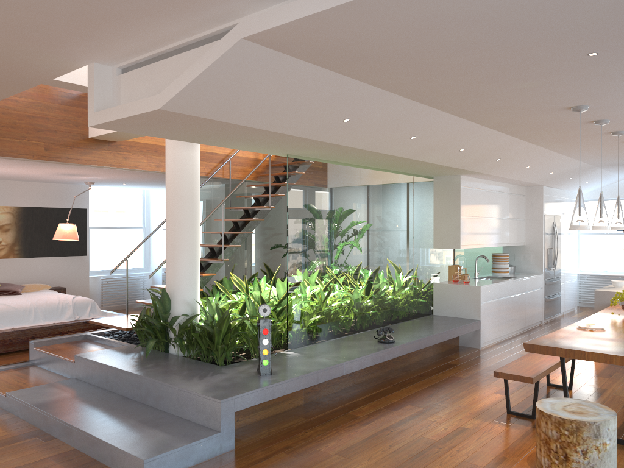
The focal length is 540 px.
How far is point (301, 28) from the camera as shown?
2658 mm

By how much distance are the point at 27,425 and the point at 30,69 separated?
8.94 ft

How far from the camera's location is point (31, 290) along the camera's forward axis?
27.6 ft

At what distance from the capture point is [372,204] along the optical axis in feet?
20.7

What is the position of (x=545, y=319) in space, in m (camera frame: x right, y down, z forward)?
(3.87, 1.41, 8.97)

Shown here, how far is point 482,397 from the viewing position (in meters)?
4.95

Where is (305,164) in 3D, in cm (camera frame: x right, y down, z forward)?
(-6, -70, 540)

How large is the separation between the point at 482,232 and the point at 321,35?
5.59 m

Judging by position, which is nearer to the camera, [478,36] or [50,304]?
[478,36]

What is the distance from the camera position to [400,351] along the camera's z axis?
548 cm

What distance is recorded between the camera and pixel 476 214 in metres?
7.54

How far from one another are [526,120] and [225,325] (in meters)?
3.24

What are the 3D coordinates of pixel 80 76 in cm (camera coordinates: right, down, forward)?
(-187, -127, 437)

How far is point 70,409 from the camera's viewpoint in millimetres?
4151

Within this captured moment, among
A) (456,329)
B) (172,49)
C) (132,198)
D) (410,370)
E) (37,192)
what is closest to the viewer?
(172,49)

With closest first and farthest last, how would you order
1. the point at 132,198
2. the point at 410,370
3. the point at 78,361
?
1. the point at 78,361
2. the point at 410,370
3. the point at 132,198

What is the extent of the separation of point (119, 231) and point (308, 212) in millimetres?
6336

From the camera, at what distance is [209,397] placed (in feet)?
12.4

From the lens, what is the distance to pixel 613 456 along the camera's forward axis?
3247 millimetres

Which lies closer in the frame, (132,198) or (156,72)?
(156,72)

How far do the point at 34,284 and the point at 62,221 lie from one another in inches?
54.3

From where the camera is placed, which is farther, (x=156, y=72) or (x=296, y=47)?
(x=156, y=72)

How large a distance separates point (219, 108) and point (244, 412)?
2.35 meters
